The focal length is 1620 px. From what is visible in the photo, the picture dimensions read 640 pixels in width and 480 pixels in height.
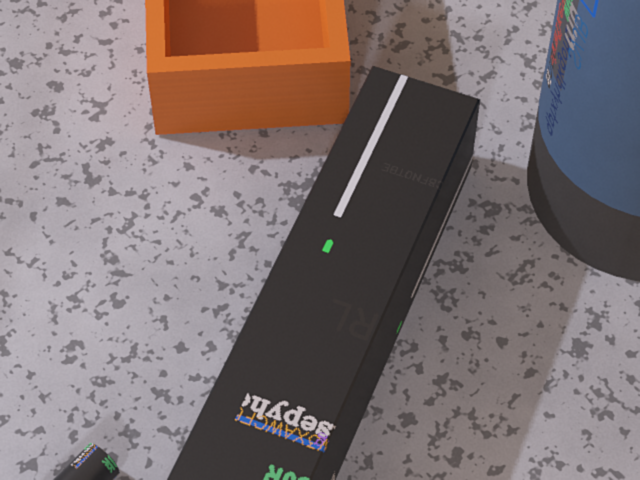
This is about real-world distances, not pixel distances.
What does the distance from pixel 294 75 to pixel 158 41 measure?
0.05 m

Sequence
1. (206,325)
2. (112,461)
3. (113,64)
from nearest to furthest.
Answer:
(112,461)
(206,325)
(113,64)

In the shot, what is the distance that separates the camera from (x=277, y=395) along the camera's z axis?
51.5 centimetres

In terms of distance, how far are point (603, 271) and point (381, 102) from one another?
10.2 cm

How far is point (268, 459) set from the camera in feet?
1.65

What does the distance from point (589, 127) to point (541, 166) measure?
0.166 ft

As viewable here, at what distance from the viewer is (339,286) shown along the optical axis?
1.764ft

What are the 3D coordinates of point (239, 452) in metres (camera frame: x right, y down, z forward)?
(-0.025, 0.066, 0.504)

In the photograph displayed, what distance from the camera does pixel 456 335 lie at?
0.58m

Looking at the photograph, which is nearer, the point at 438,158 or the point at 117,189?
the point at 438,158

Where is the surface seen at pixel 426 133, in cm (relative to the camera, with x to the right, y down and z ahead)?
(3.8, -3.8, 57.2)

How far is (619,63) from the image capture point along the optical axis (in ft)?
1.65

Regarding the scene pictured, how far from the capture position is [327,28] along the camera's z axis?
608mm

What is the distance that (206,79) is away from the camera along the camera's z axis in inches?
23.57

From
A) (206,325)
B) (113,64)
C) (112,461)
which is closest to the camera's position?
(112,461)

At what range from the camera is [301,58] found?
59.6 cm

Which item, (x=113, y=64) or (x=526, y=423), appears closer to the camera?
(x=526, y=423)

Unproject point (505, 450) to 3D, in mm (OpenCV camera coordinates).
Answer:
(63, 72, 552)

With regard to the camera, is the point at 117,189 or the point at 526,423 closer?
the point at 526,423

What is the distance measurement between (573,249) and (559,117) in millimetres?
61

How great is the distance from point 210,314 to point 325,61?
102 mm

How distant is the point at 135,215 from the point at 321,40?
107mm

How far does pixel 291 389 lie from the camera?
0.52 metres
